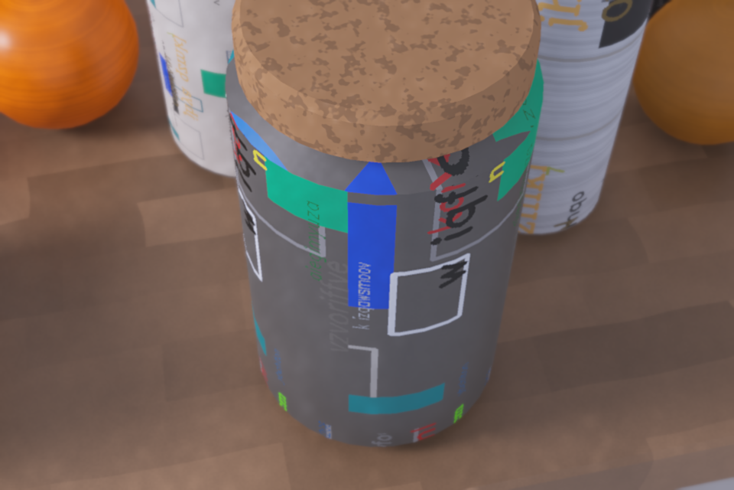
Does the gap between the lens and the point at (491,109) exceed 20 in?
no
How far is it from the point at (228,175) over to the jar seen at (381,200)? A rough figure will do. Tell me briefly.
Close to 7 in.
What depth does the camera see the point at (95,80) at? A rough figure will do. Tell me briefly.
Somewhere near 15 in.
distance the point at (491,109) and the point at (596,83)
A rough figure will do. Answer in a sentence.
The distance is about 4 in.
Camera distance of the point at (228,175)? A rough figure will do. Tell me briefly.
About 15 in from the camera.
